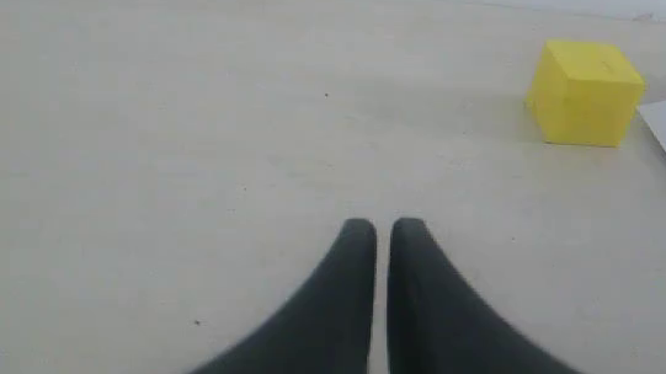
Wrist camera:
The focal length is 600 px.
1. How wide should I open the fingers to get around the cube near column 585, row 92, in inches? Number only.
3.6
